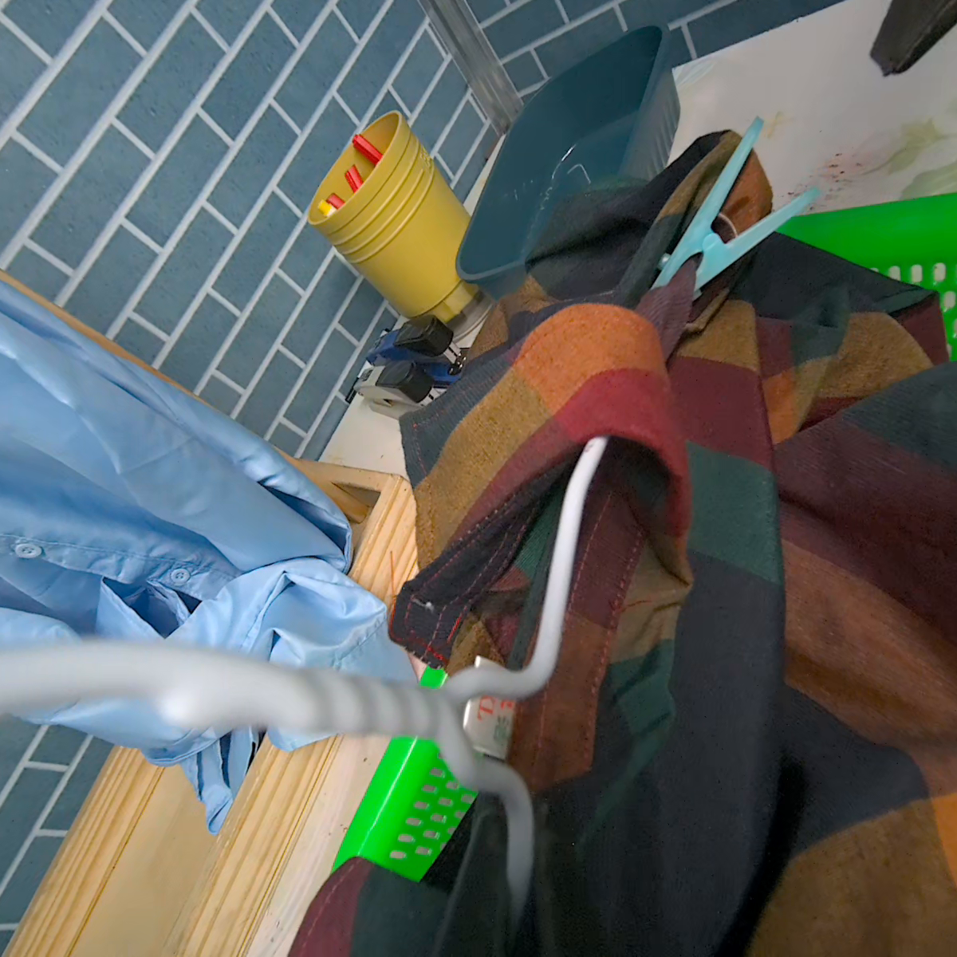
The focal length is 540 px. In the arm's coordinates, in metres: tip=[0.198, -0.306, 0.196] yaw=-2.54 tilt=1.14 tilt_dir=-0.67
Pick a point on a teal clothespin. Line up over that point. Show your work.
Teal clothespin: pixel (719, 254)
Where the gripper would land: (519, 816)
Gap right in the image: about 0.058 m
Gap up in the image: about 0.137 m
Image right, in the arm's axes = (cos(yaw), sin(yaw)) = (cos(-2.54), sin(-2.54)) = (-0.824, -0.566)
Image up, in the arm's axes = (-sin(yaw), cos(yaw)) = (0.566, -0.824)
Move = gap right * image right + gap up * image up = 0.058 * (-0.824, -0.566) + 0.137 * (0.566, -0.824) = (0.030, -0.146) m
Goal = tip + move = (0.198, -0.306) + (0.030, -0.146) = (0.228, -0.452) m
Length of the move = sqrt(0.030^2 + (-0.146)^2) = 0.149 m
Lined up before the move (within 0.02 m)? 0.149 >= 0.02, so no
